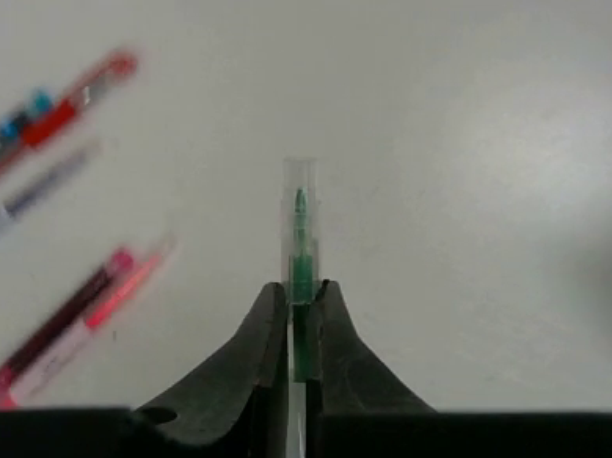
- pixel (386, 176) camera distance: 27.0 centimeters
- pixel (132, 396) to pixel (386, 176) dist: 15.1 centimeters
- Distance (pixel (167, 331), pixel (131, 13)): 15.1 centimeters
